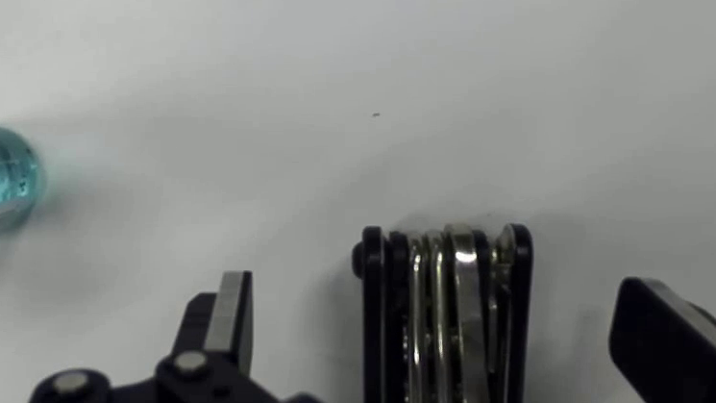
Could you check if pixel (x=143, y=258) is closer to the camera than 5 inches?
no
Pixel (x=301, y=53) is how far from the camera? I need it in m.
around 0.189 metres
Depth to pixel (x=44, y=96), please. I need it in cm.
around 18.9 centimetres
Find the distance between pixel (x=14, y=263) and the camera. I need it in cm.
around 19.6 centimetres
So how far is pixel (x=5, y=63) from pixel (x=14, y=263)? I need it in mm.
around 61 millimetres
